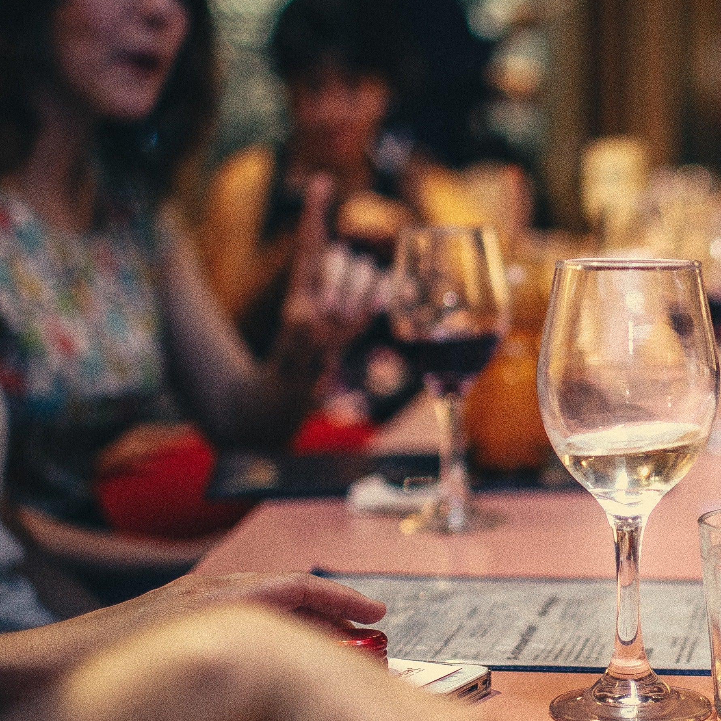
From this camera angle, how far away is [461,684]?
0.74 m

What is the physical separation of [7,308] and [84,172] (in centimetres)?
42

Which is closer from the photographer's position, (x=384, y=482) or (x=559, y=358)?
(x=559, y=358)

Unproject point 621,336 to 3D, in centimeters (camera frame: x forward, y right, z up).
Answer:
(75, 15, 1)

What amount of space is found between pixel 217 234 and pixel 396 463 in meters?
2.04

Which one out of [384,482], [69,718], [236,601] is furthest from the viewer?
[384,482]

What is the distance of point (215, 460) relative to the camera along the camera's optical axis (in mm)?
2009

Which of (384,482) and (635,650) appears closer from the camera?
(635,650)

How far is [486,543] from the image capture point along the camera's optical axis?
117cm

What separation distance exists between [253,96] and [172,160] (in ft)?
12.1

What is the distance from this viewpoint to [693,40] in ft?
20.5

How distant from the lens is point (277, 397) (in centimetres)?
212

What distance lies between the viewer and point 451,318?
1277 mm

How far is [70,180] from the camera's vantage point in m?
2.09

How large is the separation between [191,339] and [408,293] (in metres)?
0.99

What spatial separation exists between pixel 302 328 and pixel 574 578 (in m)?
1.05

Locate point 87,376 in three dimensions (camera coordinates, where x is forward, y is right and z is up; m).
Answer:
(1.88, -0.39, -0.02)

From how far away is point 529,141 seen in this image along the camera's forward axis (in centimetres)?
622

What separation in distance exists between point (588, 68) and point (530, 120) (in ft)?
1.26

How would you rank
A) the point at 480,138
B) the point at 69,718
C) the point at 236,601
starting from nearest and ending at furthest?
the point at 69,718 → the point at 236,601 → the point at 480,138

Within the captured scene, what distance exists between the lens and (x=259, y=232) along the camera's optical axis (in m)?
3.34

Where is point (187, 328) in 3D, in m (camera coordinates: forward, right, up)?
(2.24, -0.30, 0.06)

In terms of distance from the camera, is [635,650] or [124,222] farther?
[124,222]
